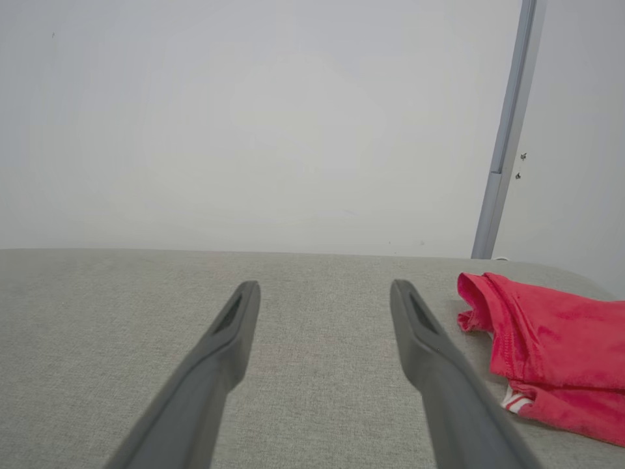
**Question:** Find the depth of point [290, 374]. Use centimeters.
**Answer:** Approximately 25.4 cm.

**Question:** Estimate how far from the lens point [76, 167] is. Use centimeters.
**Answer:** I'd say 65.2 cm.

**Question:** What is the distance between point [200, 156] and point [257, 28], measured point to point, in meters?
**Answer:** Approximately 0.237 m.

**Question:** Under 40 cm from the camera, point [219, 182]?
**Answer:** no

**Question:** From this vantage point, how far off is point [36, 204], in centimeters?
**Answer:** The camera is 68.7 cm from point [36, 204].

